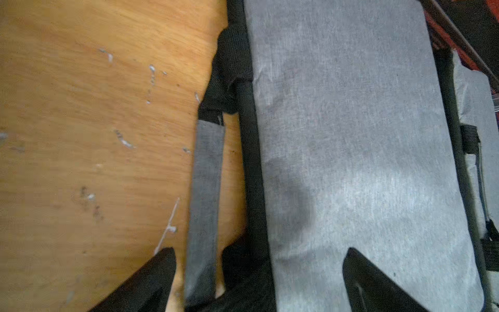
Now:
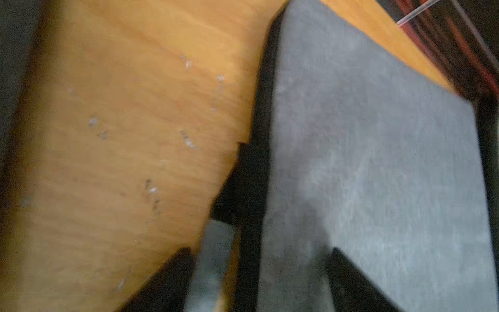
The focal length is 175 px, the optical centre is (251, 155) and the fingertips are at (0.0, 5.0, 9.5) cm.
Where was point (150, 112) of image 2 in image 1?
[71, 116]
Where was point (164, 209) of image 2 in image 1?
[108, 214]
